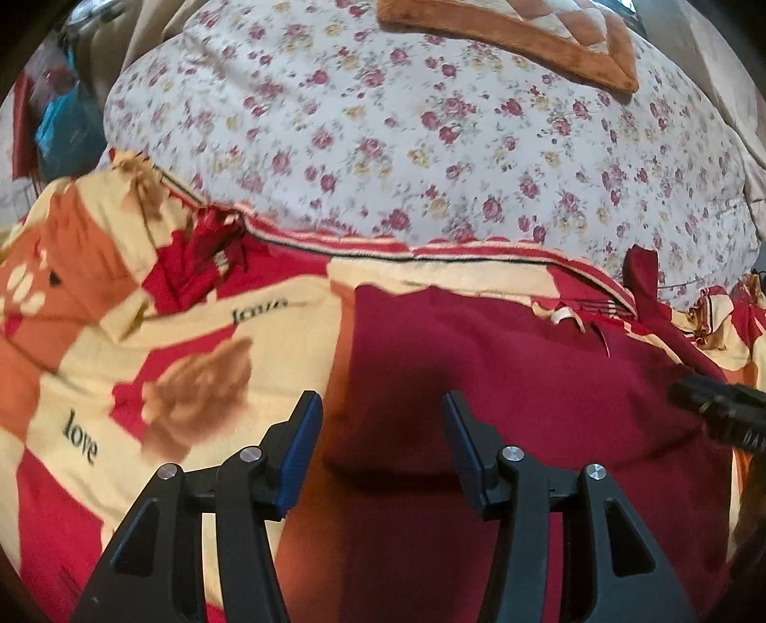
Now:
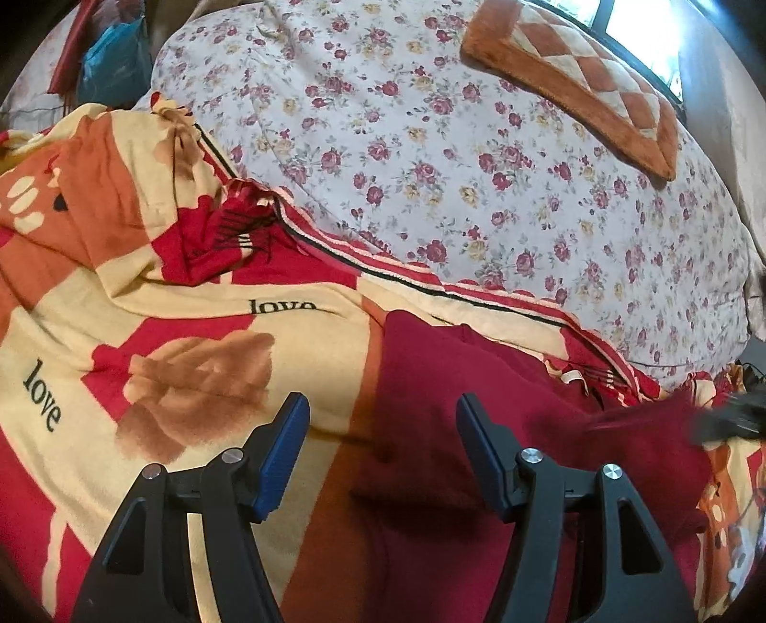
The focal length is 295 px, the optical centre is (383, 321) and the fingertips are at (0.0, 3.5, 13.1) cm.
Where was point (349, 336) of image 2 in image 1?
[321, 322]
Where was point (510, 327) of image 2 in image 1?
[490, 276]
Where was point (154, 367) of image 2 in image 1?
[161, 390]
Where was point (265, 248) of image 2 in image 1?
[240, 260]
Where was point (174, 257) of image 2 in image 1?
[163, 291]
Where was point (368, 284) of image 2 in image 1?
[338, 268]
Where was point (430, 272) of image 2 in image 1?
[396, 242]
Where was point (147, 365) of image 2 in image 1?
[156, 390]
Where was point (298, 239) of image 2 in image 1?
[268, 243]
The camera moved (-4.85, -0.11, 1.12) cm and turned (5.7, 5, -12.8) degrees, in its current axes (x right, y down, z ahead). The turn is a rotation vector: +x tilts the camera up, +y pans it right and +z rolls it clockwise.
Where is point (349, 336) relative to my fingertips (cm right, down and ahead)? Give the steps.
Same point in image 1: (321, 322)
Lens distortion: small
Corrected for the turn = (321, 322) rotated by (-5.7, -5, 12.8) degrees = (292, 335)
Shift in x = 292 − 349 = -57 px
Pixels from centre = 292 − 383 = -91 px
Depth = (focal length × move right − pixels from centre × move ahead) / shift = (295 × (-4.85) − (-91) × 1.12) / (-57) = (-1430.75 − (-101.92)) / (-57) = -1328.83 / (-57) = 23.3 cm
Right of the camera = (x − centre x) × depth / focal length = (349 − 383) × 23.3 / 295 = -2.7 cm
Down from the camera = (y − centre y) × depth / focal length = (336 − 321) × 23.3 / 295 = 1.2 cm
Offset = (right, down, depth) − fingertips = (-2.7, 1.2, 23.3) − (0.0, 3.5, 13.1) = (-2.7, -2.3, 10.2) cm
Between the fingers? no
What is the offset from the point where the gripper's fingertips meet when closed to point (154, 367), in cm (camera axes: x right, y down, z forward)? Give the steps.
Same point in image 1: (161, 390)
Lens distortion: too large to triangulate
Estimated depth ≈ 14.1 cm
Right of the camera ≈ -14.2 cm
Down from the camera ≈ 2.9 cm
Offset = (right, down, depth) − fingertips = (-14.2, 2.9, 14.1) − (0.0, 3.5, 13.1) = (-14.2, -0.6, 1.0) cm
Between the fingers? no
